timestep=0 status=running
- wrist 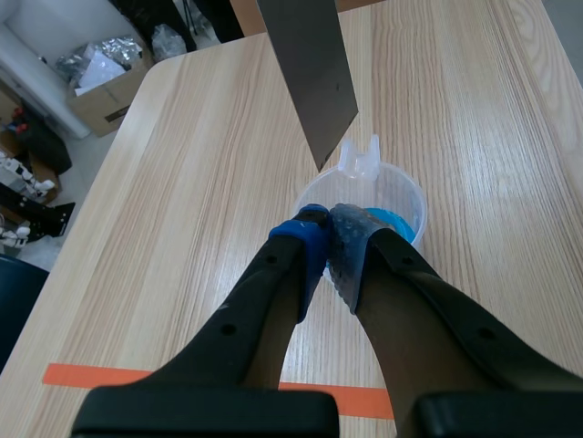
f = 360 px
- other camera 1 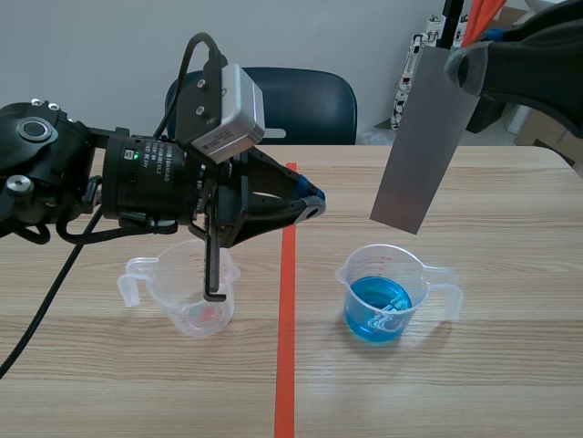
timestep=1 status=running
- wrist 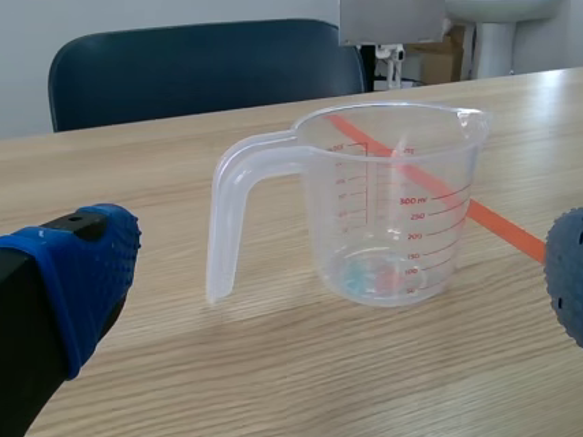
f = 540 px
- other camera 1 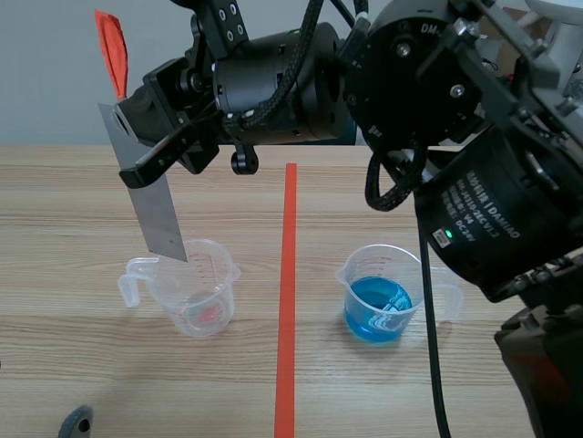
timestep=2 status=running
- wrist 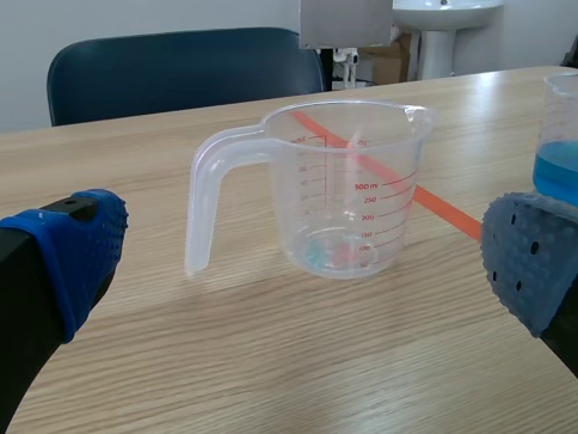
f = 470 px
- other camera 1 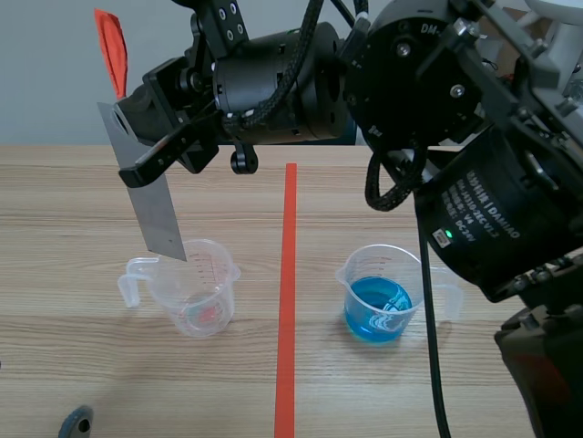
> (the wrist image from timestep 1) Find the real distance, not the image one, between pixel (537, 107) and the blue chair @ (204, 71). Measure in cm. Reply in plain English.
Approximately 43.4 centimetres.
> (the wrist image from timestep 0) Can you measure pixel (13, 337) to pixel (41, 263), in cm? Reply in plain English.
approx 142.7 centimetres
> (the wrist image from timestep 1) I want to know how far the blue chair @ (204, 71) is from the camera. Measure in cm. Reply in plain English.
Somewhere near 75.8 centimetres.
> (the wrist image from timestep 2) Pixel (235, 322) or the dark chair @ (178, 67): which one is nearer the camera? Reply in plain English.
Pixel (235, 322) is nearer.
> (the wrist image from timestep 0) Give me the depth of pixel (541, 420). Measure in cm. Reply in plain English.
It's roughly 4.3 centimetres from the lens.
